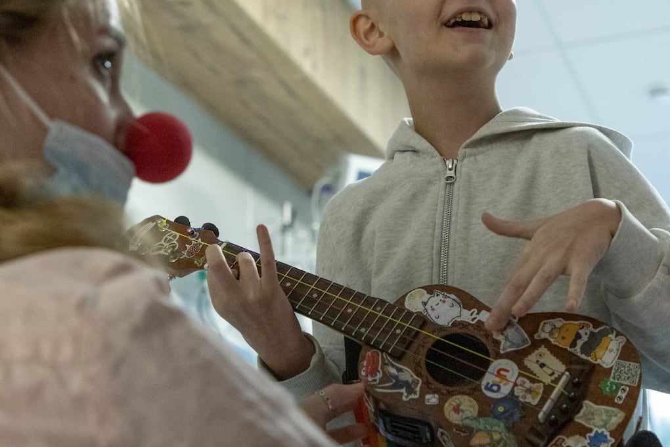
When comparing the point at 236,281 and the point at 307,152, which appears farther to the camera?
the point at 307,152

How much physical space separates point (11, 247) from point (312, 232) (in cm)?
315

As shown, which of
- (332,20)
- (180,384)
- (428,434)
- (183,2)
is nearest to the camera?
(180,384)

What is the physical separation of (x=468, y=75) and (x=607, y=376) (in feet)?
1.53

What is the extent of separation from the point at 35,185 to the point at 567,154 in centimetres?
68

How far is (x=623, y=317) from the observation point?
3.41 ft

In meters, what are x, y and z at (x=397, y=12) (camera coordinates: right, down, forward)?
(0.08, -0.29, 1.37)

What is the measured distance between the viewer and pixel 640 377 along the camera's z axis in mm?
991

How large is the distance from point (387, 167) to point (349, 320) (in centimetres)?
30

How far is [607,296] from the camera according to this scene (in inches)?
42.6

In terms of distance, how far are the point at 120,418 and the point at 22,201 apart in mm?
222

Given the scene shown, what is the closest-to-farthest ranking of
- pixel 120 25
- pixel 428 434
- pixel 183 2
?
pixel 120 25 → pixel 428 434 → pixel 183 2

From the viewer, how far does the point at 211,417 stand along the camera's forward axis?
0.55m

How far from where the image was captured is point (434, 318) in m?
1.09

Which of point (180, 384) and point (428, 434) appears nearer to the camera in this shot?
point (180, 384)

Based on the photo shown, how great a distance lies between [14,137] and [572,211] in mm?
528

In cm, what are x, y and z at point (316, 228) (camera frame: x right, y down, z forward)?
(-7, 2, 356)

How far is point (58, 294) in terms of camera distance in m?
0.57

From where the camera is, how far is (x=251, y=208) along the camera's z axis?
3.67m

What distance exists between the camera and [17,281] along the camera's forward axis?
0.59 metres

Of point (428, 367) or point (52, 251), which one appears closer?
point (52, 251)

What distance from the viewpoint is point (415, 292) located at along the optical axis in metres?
1.12

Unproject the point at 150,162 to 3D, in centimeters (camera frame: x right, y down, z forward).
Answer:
(-15, -5, 82)
